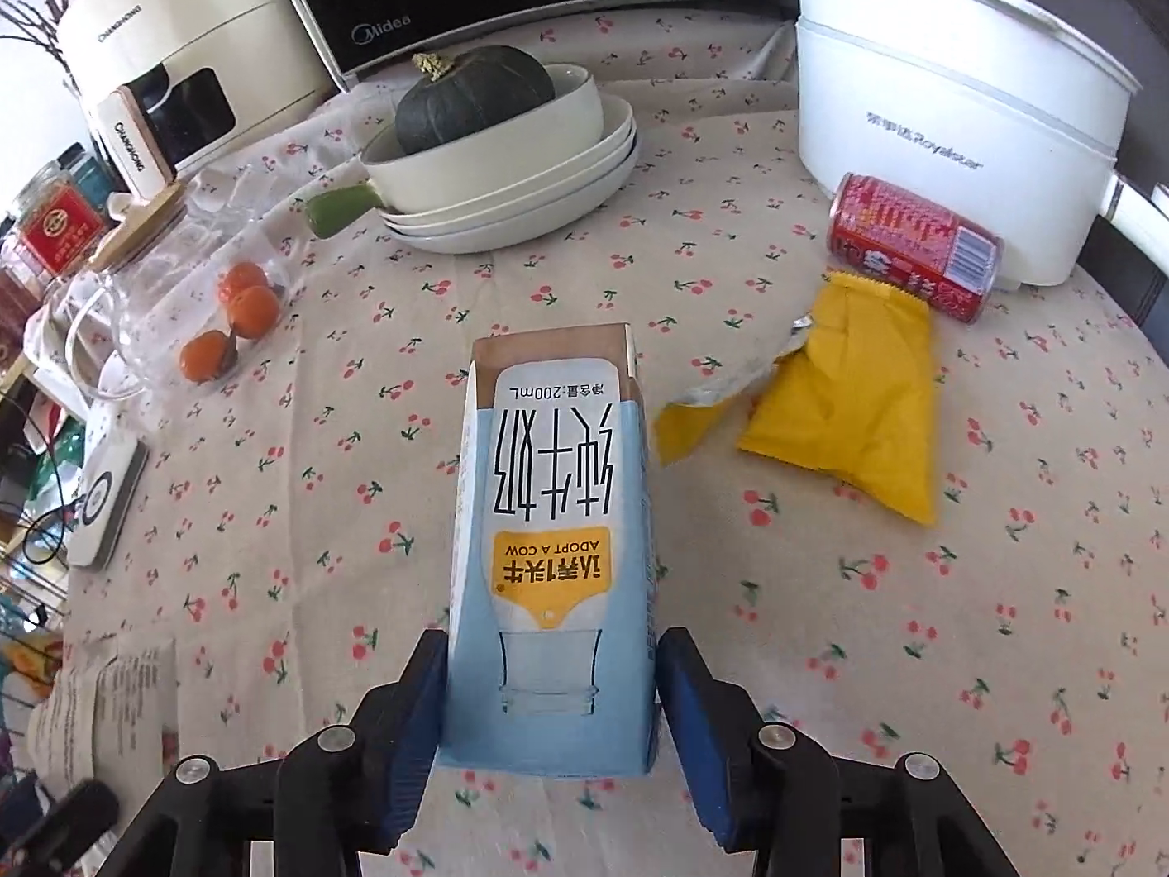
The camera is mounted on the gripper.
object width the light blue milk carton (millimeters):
43
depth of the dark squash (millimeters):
203
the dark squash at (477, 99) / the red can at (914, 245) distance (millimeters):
230
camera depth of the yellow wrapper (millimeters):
152
